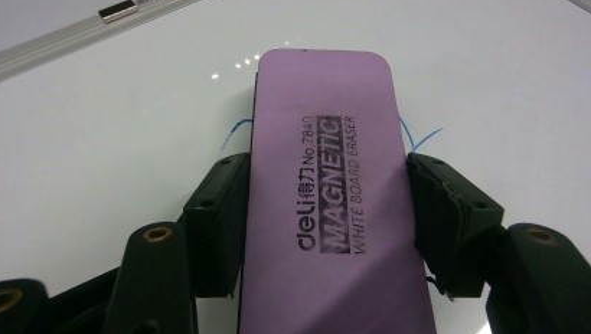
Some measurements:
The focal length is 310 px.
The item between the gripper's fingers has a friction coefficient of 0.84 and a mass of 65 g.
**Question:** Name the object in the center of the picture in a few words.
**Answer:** magnetic whiteboard eraser

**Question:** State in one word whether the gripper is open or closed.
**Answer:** closed

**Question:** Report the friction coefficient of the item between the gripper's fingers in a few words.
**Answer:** 0.84

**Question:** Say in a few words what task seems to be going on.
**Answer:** wiping a whiteboard

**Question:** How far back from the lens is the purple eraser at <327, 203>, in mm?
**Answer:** 85 mm

